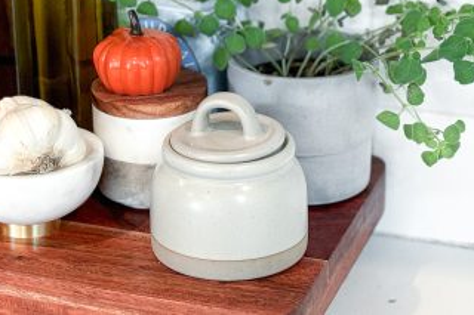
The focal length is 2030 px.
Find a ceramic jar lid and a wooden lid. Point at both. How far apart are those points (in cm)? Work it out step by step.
Ceramic jar lid: at (227, 132), depth: about 115.3 cm
Wooden lid: at (153, 102), depth: about 119.9 cm
Gap in the image plane: about 4.5 cm
Depth gap = 119.9 - 115.3 = 4.6 cm
Distance = sqrt(gap in the image plane^2 + depth gap^2) = sqrt(4.5^2 + 4.6^2) = 6.4 cm
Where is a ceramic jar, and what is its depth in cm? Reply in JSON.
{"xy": [228, 195], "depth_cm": 112.1}
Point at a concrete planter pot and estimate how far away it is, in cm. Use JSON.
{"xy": [319, 124], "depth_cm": 121.6}
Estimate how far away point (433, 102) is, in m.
1.275
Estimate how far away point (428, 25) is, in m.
1.176
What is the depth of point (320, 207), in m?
1.238
